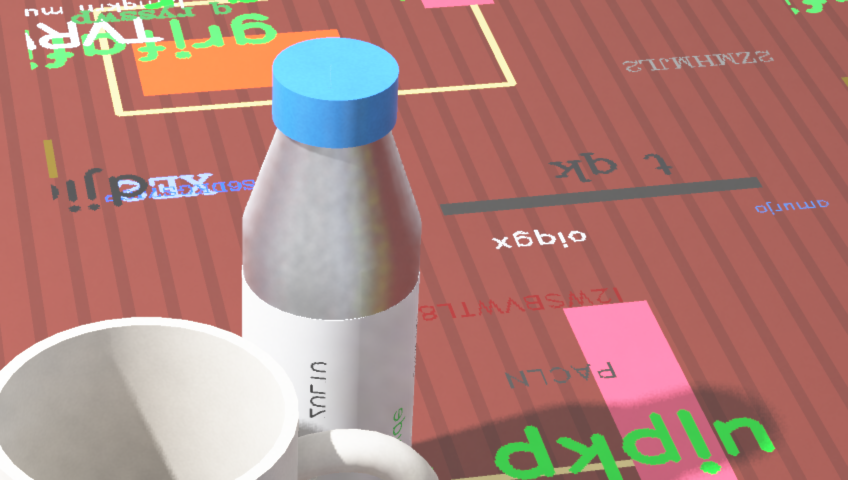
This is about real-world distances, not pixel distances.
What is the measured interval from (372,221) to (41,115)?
0.275 metres

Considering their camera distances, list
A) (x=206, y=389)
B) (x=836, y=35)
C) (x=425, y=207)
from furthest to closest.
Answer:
(x=836, y=35)
(x=425, y=207)
(x=206, y=389)

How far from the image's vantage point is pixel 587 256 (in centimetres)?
74.7

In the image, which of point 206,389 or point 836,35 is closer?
point 206,389

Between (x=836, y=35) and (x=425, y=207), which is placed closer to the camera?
(x=425, y=207)

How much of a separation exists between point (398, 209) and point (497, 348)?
0.147 m

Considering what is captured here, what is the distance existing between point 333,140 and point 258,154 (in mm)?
244

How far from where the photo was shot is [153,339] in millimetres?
557

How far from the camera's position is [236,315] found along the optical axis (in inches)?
28.06

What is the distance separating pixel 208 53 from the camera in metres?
0.845

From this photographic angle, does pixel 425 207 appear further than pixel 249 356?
Yes

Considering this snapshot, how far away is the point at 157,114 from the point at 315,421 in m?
0.248

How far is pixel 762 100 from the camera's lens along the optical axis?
0.834 meters

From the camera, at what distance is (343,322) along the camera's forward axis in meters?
0.569

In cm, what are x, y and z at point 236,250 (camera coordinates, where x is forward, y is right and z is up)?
(74.2, -6.0, -0.3)

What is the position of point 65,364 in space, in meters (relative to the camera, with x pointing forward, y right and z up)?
(0.552, -0.085, -0.029)

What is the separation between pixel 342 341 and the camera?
1.876ft

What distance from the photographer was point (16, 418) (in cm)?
54.4

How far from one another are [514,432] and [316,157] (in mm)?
149

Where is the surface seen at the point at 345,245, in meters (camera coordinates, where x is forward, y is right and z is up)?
(0.559, -0.019, -0.001)

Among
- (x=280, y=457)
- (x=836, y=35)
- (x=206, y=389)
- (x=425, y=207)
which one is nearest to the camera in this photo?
(x=280, y=457)

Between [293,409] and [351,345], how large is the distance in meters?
0.047

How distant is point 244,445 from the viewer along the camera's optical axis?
0.564 metres
